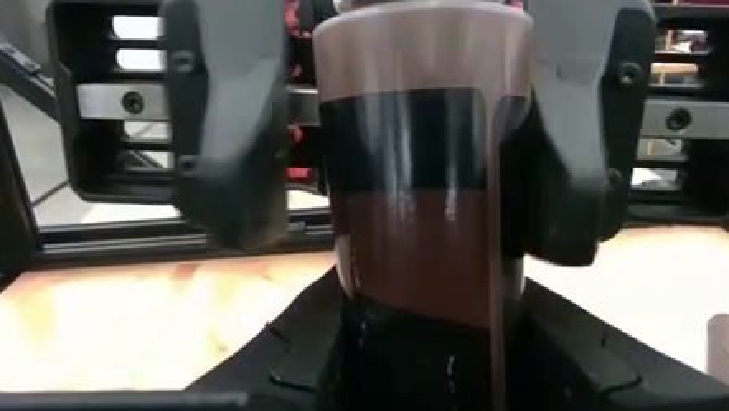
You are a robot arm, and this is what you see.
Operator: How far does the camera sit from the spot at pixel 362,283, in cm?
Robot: 8.0 cm
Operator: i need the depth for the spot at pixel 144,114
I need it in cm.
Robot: 14.0 cm
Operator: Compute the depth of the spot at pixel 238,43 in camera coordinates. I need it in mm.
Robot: 103 mm
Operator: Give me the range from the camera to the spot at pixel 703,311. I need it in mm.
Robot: 410 mm
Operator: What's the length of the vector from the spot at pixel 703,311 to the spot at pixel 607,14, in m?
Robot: 0.383 m
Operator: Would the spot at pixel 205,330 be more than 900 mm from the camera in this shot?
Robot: no
